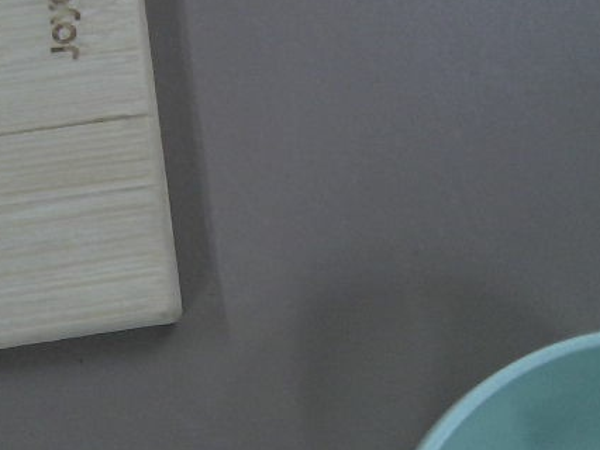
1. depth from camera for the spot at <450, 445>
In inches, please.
Its depth is about 6.4 inches.
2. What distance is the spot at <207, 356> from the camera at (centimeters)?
I'd estimate 20.6 centimeters.
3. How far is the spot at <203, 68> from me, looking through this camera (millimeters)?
I'd say 225 millimeters.
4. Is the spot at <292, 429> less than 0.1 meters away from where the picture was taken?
No
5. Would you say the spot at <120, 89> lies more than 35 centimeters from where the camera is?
No
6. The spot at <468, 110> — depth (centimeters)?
It's about 22.7 centimeters away.
